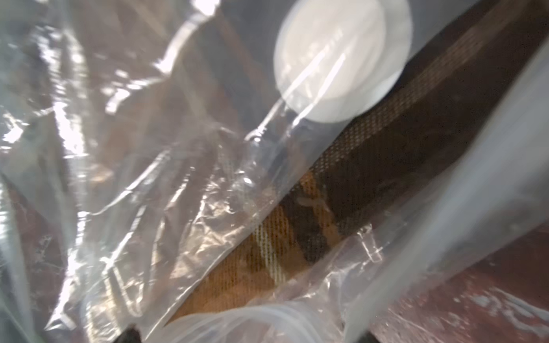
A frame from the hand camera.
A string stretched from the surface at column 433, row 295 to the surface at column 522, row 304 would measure 3.5 cm.
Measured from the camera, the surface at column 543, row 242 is 13.6 cm away.
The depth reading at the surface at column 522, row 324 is 13.7 cm.
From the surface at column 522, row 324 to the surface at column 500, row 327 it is 0.8 cm.
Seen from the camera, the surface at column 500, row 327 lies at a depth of 14.0 cm.
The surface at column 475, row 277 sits 14.4 cm from the camera.
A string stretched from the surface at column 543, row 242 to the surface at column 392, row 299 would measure 7.0 cm.
